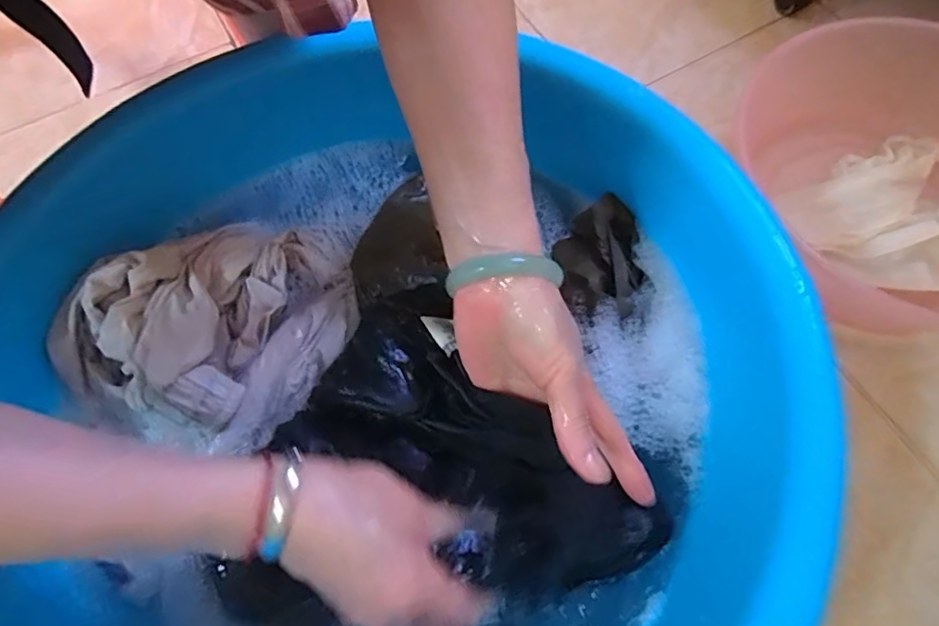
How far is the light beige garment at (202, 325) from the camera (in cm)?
39.2
